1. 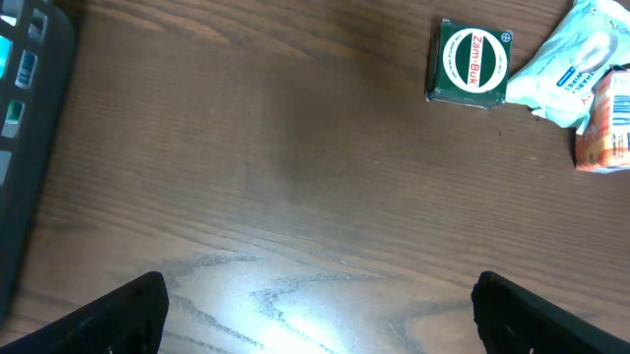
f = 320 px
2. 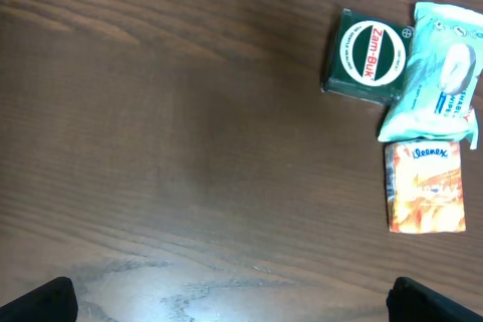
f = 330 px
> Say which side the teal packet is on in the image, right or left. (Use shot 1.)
right
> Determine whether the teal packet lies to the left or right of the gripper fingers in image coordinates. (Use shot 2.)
right
